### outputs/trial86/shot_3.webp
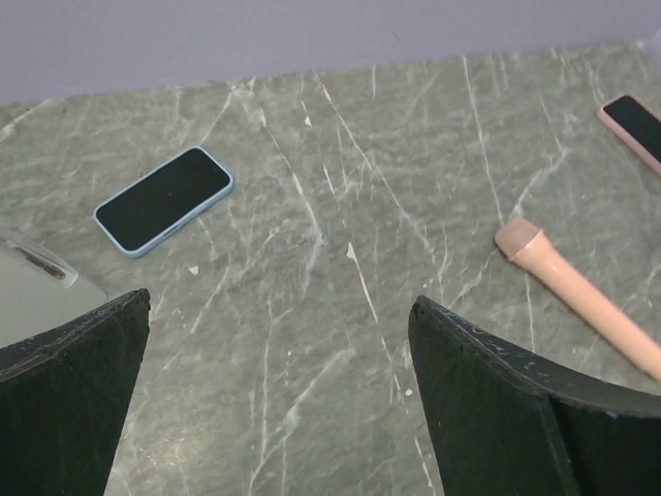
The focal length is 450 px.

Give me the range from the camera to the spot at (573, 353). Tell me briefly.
20.2in from the camera.

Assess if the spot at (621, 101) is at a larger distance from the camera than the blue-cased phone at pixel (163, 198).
Yep

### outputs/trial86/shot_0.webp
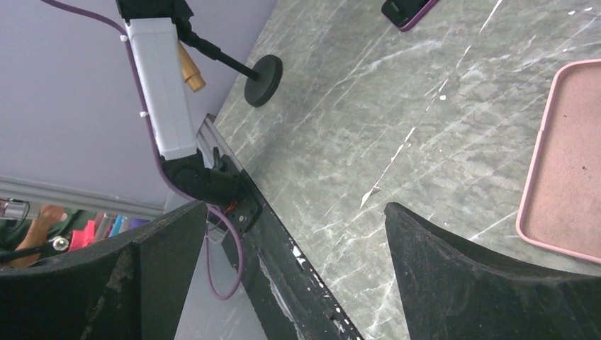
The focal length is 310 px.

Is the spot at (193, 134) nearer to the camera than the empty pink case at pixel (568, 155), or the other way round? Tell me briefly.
the empty pink case at pixel (568, 155)

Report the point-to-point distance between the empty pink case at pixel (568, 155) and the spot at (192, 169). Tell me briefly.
~17.9in

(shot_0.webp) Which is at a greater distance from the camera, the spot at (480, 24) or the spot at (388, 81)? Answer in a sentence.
The spot at (388, 81), it's more distant.

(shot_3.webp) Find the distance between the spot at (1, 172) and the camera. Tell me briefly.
Maybe 19.0in.

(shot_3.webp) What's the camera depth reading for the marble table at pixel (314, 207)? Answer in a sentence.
It's roughly 21.1in from the lens.

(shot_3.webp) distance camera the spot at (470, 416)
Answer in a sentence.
The depth is 3.9in.

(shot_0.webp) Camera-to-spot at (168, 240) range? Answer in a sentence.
I'd estimate 4.3in.

